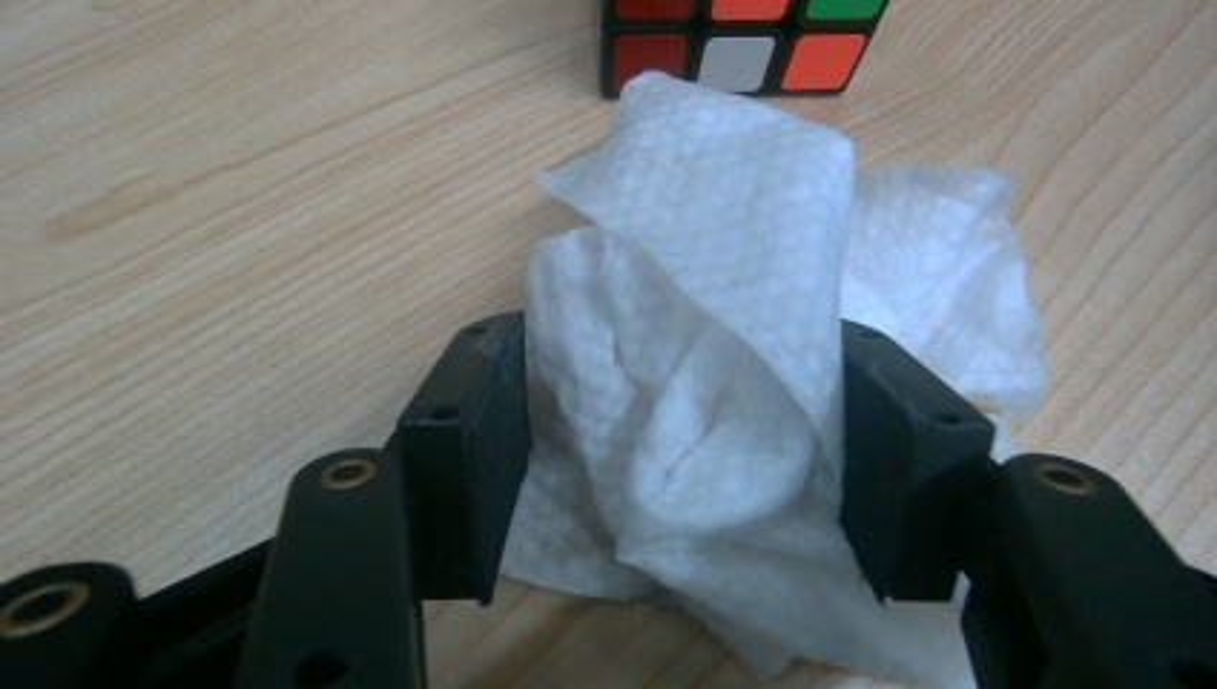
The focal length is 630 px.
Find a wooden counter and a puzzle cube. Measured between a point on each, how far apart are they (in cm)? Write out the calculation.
Wooden counter: at (216, 216), depth ≈ 12.2 cm
Puzzle cube: at (739, 44), depth ≈ 12.6 cm
Offset across the image ≈ 11.0 cm
Depth offset = 12.6 - 12.2 = 0.4 cm
Straight-line distance = √(offset across the image² + depth offset²) = √(11.0² + 0.4²) = 11.0 cm
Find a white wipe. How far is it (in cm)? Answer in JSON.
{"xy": [719, 388], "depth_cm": 8.1}
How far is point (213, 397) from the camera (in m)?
0.11
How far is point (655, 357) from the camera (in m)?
0.08
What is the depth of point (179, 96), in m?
0.13
